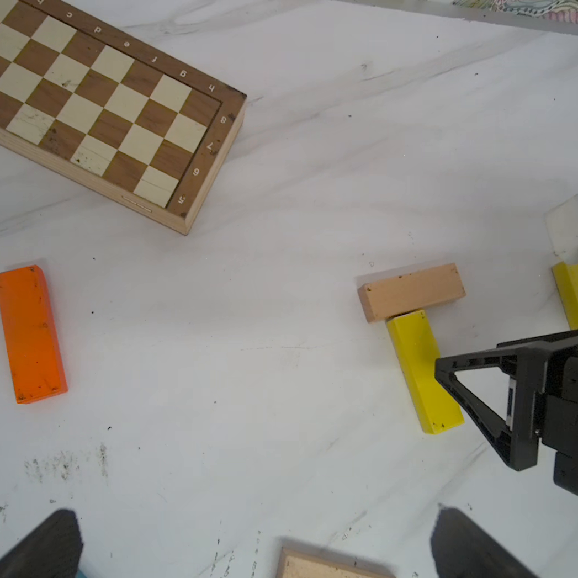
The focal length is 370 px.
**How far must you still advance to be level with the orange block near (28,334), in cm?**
16.5 centimeters

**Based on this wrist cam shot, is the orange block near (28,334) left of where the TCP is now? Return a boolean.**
True

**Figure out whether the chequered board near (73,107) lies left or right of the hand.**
Left

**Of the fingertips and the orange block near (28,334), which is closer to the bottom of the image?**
The fingertips

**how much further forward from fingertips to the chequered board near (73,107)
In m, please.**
0.261 meters

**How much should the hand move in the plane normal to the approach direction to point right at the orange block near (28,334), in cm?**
16.0 centimeters to the left, 3.7 centimeters down

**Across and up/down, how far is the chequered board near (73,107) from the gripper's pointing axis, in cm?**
14.2 centimeters to the left, 9.6 centimeters up

